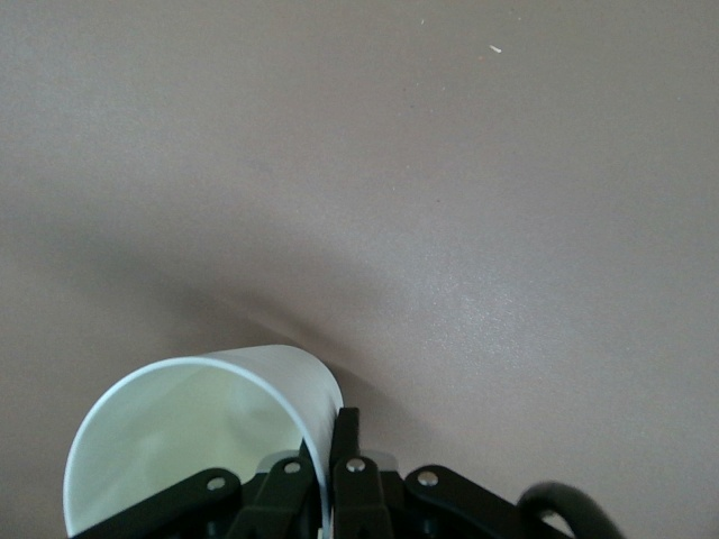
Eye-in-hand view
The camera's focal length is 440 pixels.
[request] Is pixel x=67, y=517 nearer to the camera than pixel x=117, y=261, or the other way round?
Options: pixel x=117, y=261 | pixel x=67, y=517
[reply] pixel x=67, y=517
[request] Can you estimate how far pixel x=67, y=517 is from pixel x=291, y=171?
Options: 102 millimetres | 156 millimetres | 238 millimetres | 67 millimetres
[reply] 156 millimetres
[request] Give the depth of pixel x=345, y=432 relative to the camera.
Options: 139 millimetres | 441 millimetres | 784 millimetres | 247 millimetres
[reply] 139 millimetres
